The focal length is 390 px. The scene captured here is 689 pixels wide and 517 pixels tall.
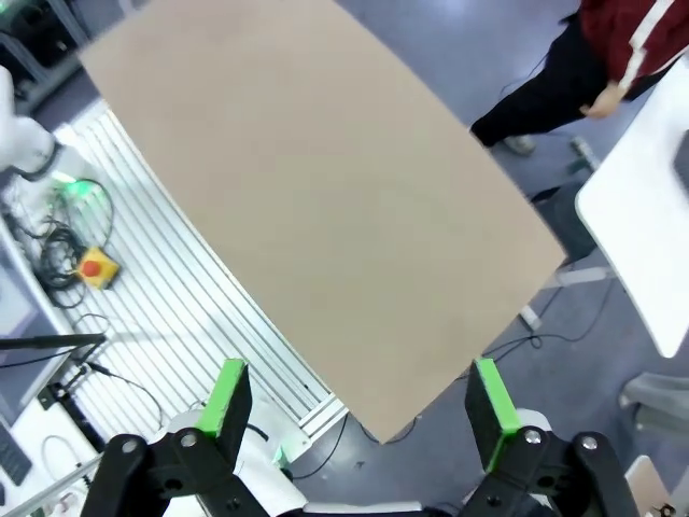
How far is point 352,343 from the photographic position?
741 mm

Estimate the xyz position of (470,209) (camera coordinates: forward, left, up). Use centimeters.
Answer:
(80.4, -26.9, 12.2)

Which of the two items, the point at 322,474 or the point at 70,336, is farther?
the point at 322,474

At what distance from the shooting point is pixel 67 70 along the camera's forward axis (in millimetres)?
1483

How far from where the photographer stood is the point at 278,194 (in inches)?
29.83

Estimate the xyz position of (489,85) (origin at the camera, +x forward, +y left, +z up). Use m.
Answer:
(1.876, -0.783, 0.985)

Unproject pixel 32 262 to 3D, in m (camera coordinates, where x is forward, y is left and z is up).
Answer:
(0.783, 0.813, 0.011)

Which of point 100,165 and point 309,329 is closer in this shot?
point 309,329

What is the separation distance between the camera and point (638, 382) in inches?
64.57

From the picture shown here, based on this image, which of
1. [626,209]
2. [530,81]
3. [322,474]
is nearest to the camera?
[626,209]

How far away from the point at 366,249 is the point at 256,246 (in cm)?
21.4

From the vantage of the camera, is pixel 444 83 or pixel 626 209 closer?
pixel 626 209

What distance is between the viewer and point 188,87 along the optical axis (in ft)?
2.501

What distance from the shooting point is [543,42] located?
200.0 centimetres

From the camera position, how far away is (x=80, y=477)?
0.616 m

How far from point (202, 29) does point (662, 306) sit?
4.740ft

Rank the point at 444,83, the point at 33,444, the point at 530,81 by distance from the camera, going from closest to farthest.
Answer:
the point at 33,444, the point at 530,81, the point at 444,83

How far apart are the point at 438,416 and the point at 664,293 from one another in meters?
1.108

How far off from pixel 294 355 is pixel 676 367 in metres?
2.511

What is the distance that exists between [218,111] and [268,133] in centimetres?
12.6

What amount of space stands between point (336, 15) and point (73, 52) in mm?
1674

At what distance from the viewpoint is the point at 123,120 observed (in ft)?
2.413

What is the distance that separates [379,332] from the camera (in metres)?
0.749
